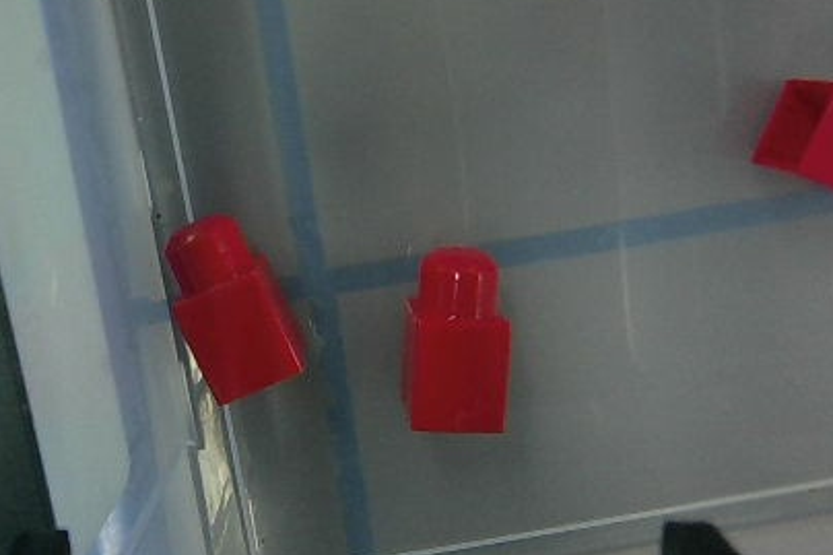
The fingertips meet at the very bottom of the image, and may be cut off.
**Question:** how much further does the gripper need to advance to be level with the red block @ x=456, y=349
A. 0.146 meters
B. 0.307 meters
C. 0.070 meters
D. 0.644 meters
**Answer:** A

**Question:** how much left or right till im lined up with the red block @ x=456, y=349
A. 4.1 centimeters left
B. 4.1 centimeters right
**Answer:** B

